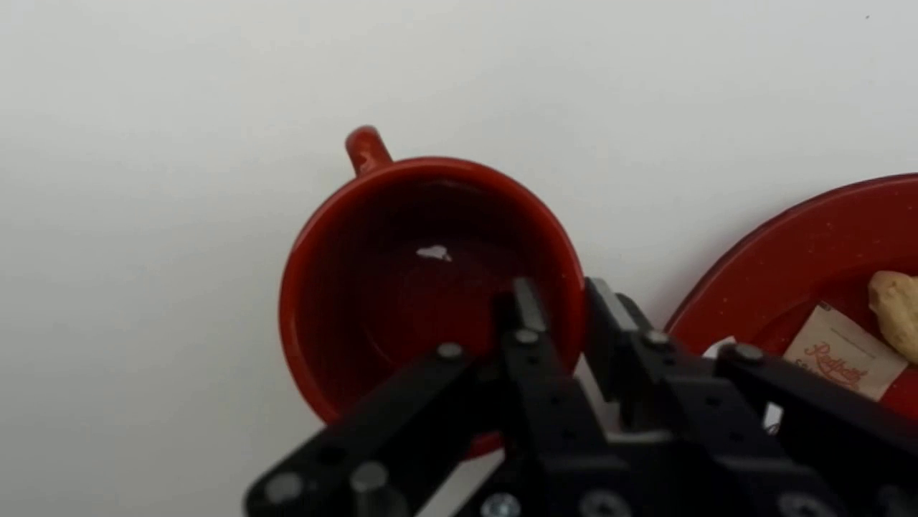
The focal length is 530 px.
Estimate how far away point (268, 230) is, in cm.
23.9
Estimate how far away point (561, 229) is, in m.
0.154
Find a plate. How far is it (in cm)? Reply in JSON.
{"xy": [807, 259], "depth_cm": 21.5}
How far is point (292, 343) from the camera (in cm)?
15.7
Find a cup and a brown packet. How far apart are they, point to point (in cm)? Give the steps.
Cup: pixel (419, 241), depth ≈ 23.5 cm
Brown packet: pixel (833, 349), depth ≈ 22.5 cm
Gap across the image ≈ 18.4 cm
Depth gap = 23.5 - 22.5 = 1.0 cm
Straight-line distance = sqrt(gap across the image^2 + depth gap^2) = sqrt(18.4^2 + 1.0^2) = 18.4 cm
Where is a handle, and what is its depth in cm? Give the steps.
Position in the image: (364, 146)
Edge pixels: (349, 157), (381, 142)
Size in pixels = sqrt((381 - 349)^2 + (157 - 142)^2) = 35 px
True size ≈ 1.2 cm
Distance = focal length * true size / size in pixels = 530 * 1.2 / 35 = 18.2 cm
